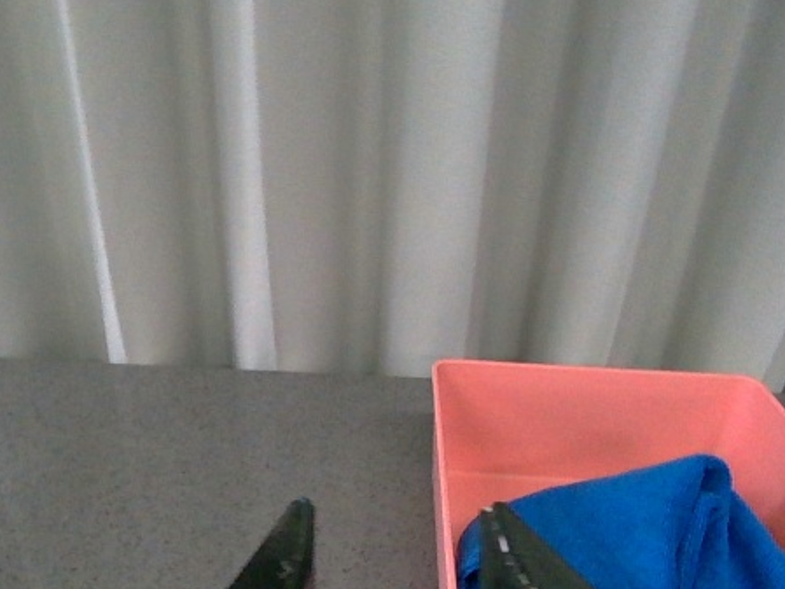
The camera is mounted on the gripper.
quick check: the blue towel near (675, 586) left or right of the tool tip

right

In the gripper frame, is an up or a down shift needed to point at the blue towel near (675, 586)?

down

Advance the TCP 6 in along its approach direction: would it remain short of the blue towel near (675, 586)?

yes

